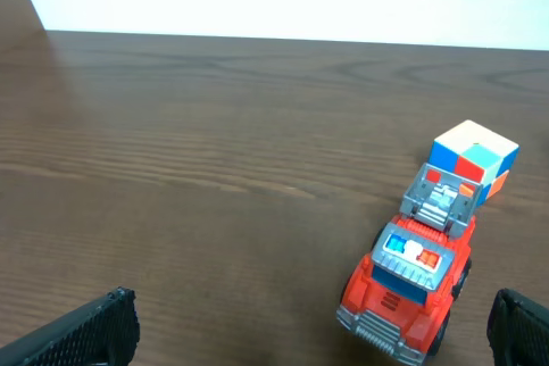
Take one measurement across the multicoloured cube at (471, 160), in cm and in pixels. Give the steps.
Actual size: about 6.8 cm
Edge pixels: (434, 142), (505, 178)
Size in the image = sqrt((505 - 434)^2 + (178 - 142)^2) = 80 px
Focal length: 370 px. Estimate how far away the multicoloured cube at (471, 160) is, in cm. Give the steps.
Depth = focal length * actual size / size in the image = 370 * 6.8 / 80 = 31.4 cm
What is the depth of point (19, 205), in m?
0.33
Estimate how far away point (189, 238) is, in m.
0.30
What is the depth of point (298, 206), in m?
0.32
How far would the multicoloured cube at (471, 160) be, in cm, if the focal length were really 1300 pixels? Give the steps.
Depth = focal length * actual size / size in the image = 1300 * 6.8 / 80 = 110.5 cm
